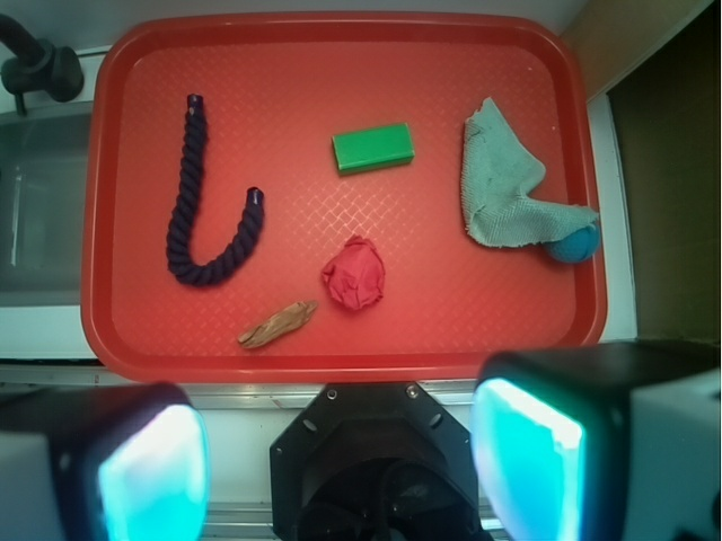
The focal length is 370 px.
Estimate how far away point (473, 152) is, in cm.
29.1
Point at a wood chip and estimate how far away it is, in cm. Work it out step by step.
Position in the image: (276, 325)
Edges: (243, 348), (316, 303)
Size in pixels = √((316 − 243)² + (348 − 303)²) = 86 px
True size ≈ 6.4 cm
Depth = focal length × true size ÷ size in pixels = 370 × 6.4 ÷ 86 = 27.5 cm
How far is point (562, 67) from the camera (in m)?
0.30
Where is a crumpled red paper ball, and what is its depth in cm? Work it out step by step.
Position in the image: (354, 275)
Edges: (333, 301), (378, 255)
Size in pixels = √((378 − 333)² + (301 − 255)²) = 64 px
True size ≈ 4.6 cm
Depth = focal length × true size ÷ size in pixels = 370 × 4.6 ÷ 64 = 26.6 cm
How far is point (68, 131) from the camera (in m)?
0.30
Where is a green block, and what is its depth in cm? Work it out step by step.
Position in the image: (373, 148)
Edges: (335, 155), (412, 141)
Size in pixels = √((412 − 335)² + (155 − 141)²) = 78 px
True size ≈ 6.1 cm
Depth = focal length × true size ÷ size in pixels = 370 × 6.1 ÷ 78 = 28.9 cm
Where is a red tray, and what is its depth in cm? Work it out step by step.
Position in the image: (339, 67)
Edges: (87, 198), (596, 198)
Size in pixels = 596 − 87 = 509 px
True size ≈ 40.7 cm
Depth = focal length × true size ÷ size in pixels = 370 × 40.7 ÷ 509 = 29.6 cm
